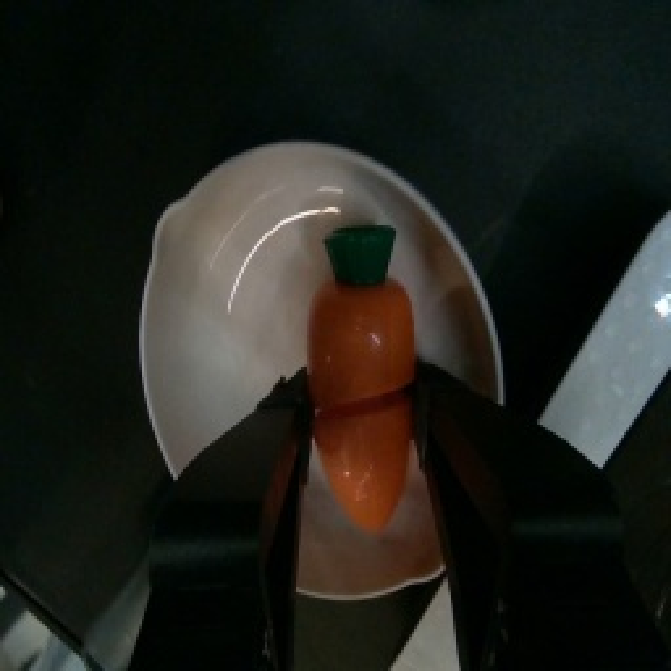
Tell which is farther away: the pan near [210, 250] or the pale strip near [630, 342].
The pan.

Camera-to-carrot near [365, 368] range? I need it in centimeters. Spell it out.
Thirteen centimetres.

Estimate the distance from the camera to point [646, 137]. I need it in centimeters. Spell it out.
Twelve centimetres.

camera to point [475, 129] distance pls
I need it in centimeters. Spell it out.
Thirteen centimetres.

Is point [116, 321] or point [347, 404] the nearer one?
Point [347, 404].

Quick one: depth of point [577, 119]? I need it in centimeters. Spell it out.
Thirteen centimetres.

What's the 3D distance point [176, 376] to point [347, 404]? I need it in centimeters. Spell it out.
Seven centimetres.

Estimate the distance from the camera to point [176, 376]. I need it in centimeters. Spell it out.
Sixteen centimetres.

